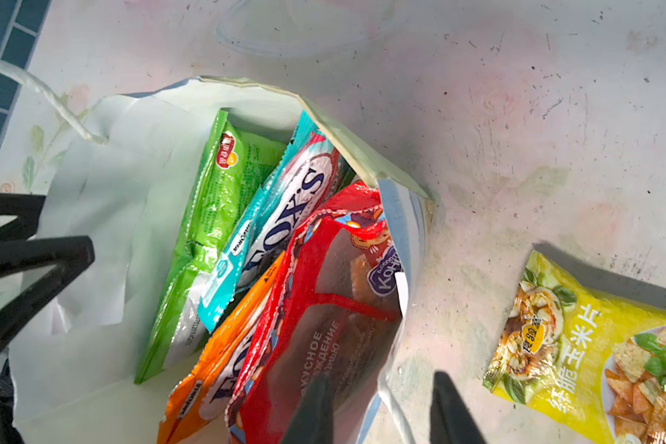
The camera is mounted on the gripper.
Operator: Under the convention that brightness falls off with distance from the lens in a depth image, which object shows up more dimly, the orange packet near (202,394) or the yellow packet near (594,355)?
Robot: the yellow packet
Operator: Approaching the yellow packet near (594,355) to sweep it apart from the orange packet near (202,394): come at it from the left or right, in camera terms?
Robot: left
Operator: Because of the orange packet near (202,394), which side of the frame is the risky lane, left or right?
Robot: left
Operator: Would a hand coming straight in from the left edge of the frame pass the green packet near (240,158)'s horizontal position before reaching the yellow packet near (594,355)'s?
Robot: yes
Operator: Cutting a taut straight cable from the camera to each object, which object, the orange packet near (202,394) or the yellow packet near (594,355), gets the shorter cable?
Robot: the orange packet
